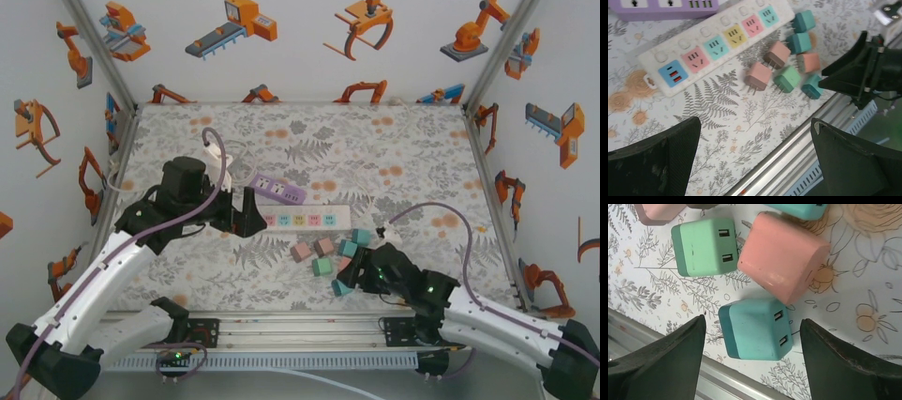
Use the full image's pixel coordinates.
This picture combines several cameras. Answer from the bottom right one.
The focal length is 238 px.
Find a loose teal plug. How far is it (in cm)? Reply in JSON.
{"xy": [757, 330], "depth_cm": 15.8}
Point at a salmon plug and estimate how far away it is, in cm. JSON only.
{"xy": [783, 256], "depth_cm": 13.2}
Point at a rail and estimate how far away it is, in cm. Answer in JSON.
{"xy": [742, 388], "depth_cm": 21.9}
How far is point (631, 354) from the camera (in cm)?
8.8
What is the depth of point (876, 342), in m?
0.140
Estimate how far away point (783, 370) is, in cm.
18.6
